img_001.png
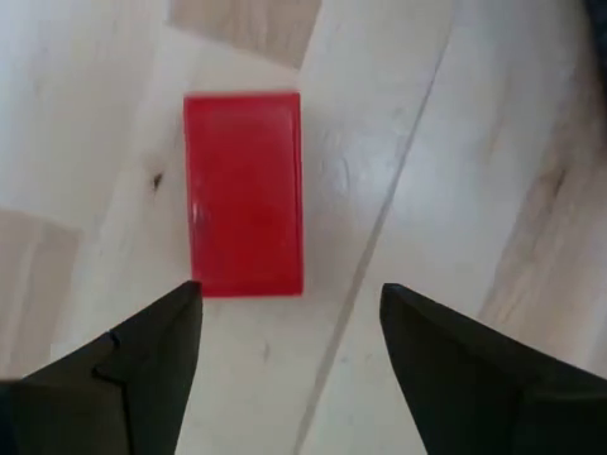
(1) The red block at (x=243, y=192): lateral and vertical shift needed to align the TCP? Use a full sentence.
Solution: The gripper is lined up with the red block at (x=243, y=192) once it moves 1.4 centimeters to the left and 2.3 centimeters up.
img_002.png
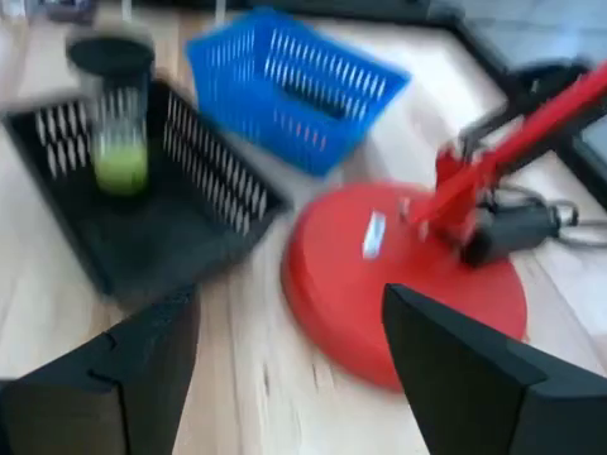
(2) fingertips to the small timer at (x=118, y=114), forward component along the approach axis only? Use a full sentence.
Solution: In the pointing direction, the distance still to close between the jaws and the small timer at (x=118, y=114) is 15.0 centimeters.
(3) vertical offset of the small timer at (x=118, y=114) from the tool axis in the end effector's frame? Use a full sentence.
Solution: The vertical component of the small timer at (x=118, y=114)'s offset from the gripper axis, in the wrist image, is 3.5 centimeters up.
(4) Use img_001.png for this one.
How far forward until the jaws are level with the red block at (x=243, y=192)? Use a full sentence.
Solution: Measured along the approach axis, the fingertips are short of the red block at (x=243, y=192) by 2.3 centimeters.
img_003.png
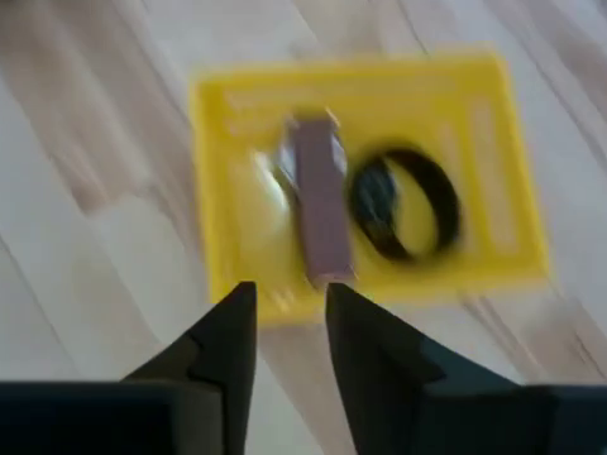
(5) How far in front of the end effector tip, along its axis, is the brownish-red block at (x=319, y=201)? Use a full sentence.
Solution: Counting only the direction the gripper points, the brownish-red block at (x=319, y=201) is ahead of the jaw tips by 11.3 centimeters.
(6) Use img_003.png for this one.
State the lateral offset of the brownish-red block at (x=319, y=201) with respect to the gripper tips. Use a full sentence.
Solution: To line the gripper up with the brownish-red block at (x=319, y=201), it needs to move 2.3 centimeters to the right.
